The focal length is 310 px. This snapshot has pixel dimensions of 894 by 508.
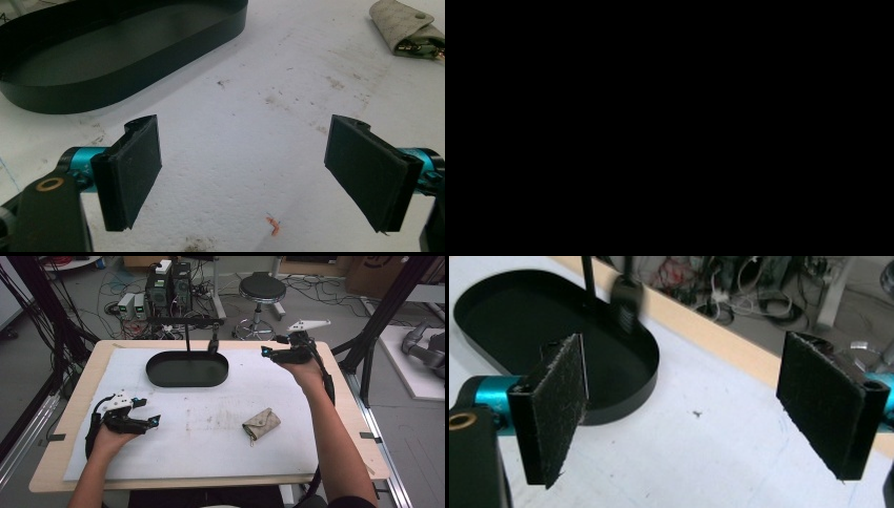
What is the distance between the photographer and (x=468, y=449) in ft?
0.195

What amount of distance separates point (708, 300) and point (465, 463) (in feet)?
5.127

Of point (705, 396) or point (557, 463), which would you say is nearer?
point (557, 463)

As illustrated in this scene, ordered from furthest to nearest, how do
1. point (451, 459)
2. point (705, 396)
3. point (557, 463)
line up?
point (705, 396)
point (557, 463)
point (451, 459)

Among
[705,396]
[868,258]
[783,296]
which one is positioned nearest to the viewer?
[705,396]

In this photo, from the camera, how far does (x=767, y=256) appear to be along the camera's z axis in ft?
5.062

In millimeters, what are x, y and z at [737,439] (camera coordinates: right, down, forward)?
(68, 59, 328)

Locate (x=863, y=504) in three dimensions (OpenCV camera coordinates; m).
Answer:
(0.175, 0.112, 0.297)

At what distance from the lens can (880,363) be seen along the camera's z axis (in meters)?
1.086

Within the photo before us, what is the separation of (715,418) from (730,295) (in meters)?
1.354

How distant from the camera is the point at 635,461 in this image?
0.991 ft

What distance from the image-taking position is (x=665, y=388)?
362 millimetres

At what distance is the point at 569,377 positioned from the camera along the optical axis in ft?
0.314

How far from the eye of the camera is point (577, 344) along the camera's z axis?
105mm

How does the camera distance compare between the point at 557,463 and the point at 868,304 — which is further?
the point at 868,304

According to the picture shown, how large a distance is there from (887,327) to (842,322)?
0.214 m

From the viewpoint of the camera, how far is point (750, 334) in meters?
1.423

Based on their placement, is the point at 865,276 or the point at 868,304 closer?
the point at 868,304

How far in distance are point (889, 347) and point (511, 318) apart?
111.1cm

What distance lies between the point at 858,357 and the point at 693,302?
0.757 meters

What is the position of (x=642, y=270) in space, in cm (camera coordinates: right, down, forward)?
(-16.2, -62.2, 172.7)

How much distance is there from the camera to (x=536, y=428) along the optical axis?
0.075 m

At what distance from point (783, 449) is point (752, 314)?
1282 mm
